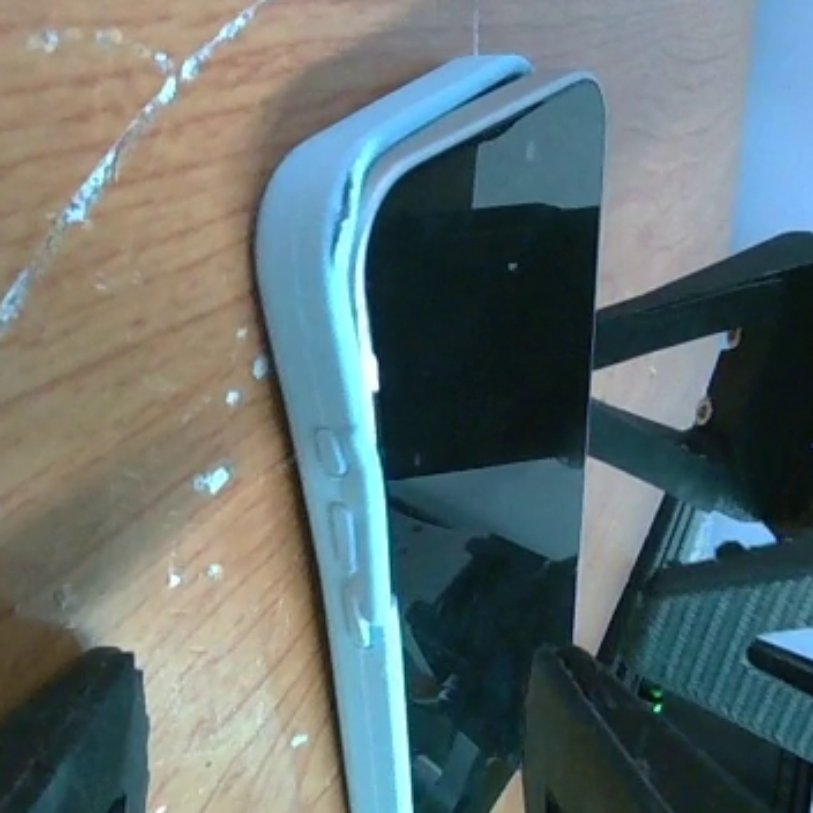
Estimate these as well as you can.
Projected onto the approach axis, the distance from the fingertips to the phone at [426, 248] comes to thirty-eight millimetres.
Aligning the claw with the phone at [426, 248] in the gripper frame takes eleven millimetres right and thirty-eight millimetres up.
